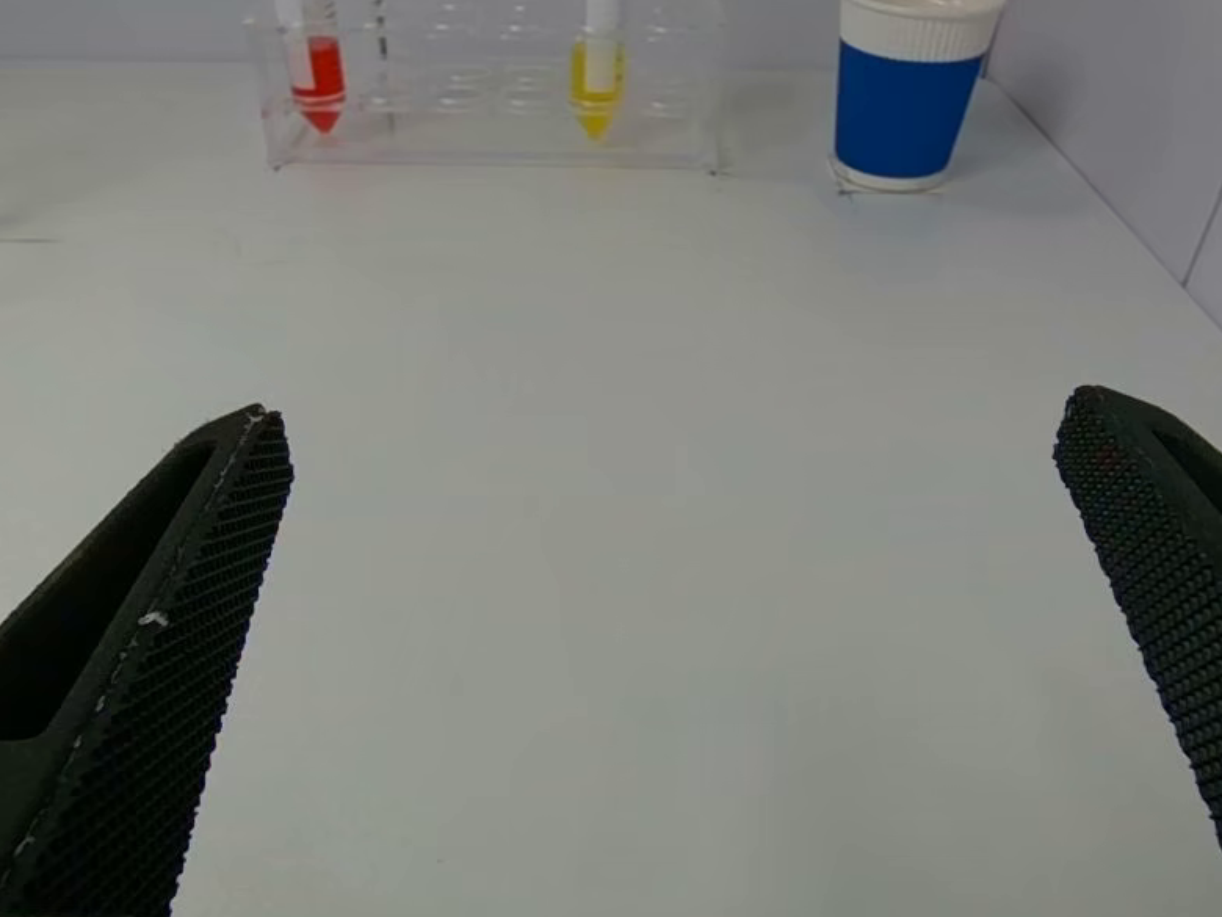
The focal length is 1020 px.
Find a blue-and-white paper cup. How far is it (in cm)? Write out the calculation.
Position in the image: (918, 16)
Edge pixels: (838, 77), (973, 84)
Size in the image = sqrt((973 - 838)^2 + (84 - 77)^2) = 135 px
Physical size: about 6.3 cm
Depth = focal length * physical size / size in the image = 1020 * 6.3 / 135 = 47.6 cm
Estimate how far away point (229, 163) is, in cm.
53.3
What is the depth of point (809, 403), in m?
0.370
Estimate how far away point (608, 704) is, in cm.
26.3
